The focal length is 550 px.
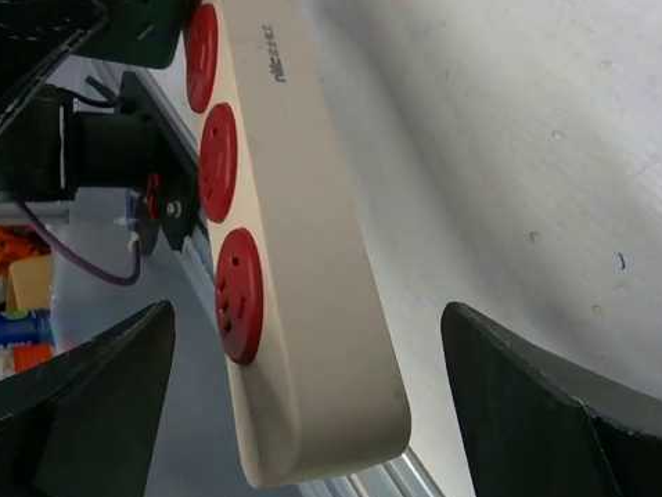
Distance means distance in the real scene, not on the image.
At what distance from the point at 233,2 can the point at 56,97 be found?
27.7 centimetres

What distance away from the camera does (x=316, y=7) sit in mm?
287

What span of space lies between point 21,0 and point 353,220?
126mm

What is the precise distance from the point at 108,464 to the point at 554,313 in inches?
5.85

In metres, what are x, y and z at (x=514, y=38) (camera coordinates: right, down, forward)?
(0.065, -0.075, 0.195)

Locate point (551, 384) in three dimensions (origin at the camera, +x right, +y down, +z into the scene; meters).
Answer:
(0.036, 0.022, 0.089)

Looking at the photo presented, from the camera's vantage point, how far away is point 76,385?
8.8 cm

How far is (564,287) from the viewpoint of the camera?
18.5cm

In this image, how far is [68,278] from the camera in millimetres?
821

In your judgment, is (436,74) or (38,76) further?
(436,74)

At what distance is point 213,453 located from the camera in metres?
0.421

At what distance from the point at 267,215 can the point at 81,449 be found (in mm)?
69

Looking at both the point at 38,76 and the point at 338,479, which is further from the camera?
the point at 338,479

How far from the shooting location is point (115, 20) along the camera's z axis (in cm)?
18.4

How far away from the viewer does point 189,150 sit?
1.378 feet

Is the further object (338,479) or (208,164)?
(338,479)

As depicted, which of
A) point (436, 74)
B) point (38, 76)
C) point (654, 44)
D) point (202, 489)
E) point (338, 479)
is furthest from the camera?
point (202, 489)

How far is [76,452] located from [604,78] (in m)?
0.174

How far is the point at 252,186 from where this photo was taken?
5.53 inches

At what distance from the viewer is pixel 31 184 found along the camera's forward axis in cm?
38.2

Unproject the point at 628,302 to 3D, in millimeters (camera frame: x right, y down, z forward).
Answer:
(91, 17, 169)

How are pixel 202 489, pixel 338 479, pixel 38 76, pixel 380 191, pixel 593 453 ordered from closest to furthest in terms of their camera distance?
pixel 593 453
pixel 38 76
pixel 380 191
pixel 338 479
pixel 202 489

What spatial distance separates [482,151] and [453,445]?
0.120 m
